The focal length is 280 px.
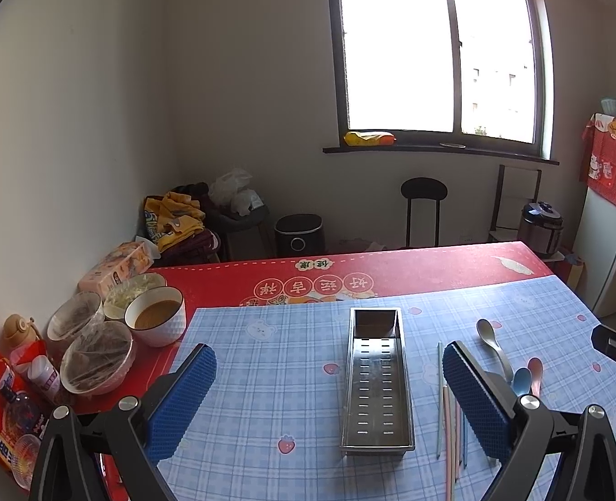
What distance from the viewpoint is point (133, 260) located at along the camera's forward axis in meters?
0.754

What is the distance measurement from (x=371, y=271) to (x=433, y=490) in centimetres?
53.4

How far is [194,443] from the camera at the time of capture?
32.8 centimetres

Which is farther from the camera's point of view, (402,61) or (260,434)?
(402,61)

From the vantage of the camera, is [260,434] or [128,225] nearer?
[260,434]

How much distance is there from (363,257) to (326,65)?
1.004 metres

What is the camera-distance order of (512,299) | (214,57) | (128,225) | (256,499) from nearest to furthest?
(256,499), (512,299), (128,225), (214,57)

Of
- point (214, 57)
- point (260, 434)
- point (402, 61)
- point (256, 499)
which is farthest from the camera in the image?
point (402, 61)

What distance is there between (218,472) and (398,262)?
2.106 ft

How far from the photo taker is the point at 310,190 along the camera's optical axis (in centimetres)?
141.9

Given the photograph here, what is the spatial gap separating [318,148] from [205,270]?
0.858 metres

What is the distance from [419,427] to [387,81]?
1.543m

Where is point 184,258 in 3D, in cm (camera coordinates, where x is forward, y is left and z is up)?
(92.2, 43.9, -2.5)

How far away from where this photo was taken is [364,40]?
116.8 cm

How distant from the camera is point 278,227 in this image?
135.4 cm

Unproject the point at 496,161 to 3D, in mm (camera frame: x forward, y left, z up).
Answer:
(1295, -1081, 535)

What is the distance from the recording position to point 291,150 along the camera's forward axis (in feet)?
4.393

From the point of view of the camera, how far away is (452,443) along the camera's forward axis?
0.285 m

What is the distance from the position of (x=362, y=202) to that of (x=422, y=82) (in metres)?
0.790

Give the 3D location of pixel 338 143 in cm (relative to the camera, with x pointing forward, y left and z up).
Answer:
(132.3, -14.6, 53.4)

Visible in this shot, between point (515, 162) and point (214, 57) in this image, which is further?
point (515, 162)

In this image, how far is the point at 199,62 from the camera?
1.118 meters

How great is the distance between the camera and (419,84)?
1272 millimetres
